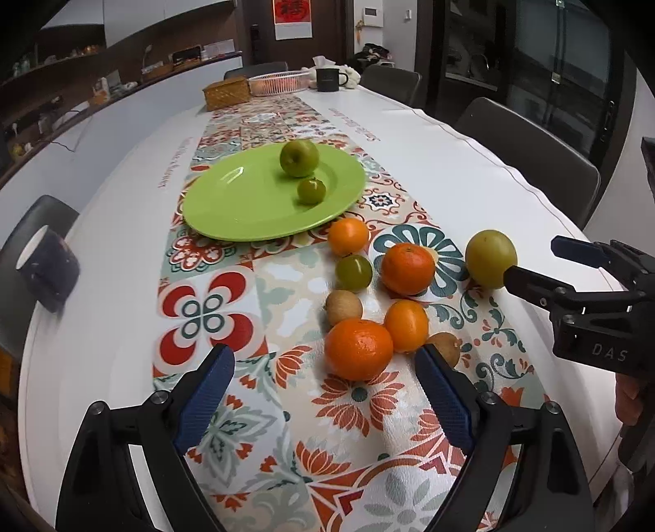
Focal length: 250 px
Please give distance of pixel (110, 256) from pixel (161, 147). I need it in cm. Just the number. 43.4
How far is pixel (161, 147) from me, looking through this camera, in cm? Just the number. 49.7
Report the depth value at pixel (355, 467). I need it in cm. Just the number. 11.9
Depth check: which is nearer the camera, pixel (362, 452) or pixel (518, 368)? pixel (362, 452)
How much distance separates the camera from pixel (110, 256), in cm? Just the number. 24.3
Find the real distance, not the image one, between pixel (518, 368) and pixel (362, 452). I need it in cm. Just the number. 13.7
